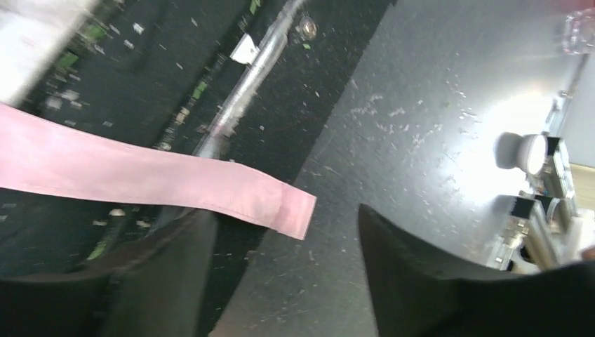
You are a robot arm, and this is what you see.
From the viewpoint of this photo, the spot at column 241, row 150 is 6.6 in away.
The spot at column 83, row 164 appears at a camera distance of 4.9 in.
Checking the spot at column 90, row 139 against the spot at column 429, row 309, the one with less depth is the spot at column 429, row 309.
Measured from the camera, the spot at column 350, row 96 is 8.2 in away.
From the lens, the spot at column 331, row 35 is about 7.5 in away.
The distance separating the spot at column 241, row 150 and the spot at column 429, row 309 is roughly 4.9 in.
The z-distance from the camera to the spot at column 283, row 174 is 7.4 in.
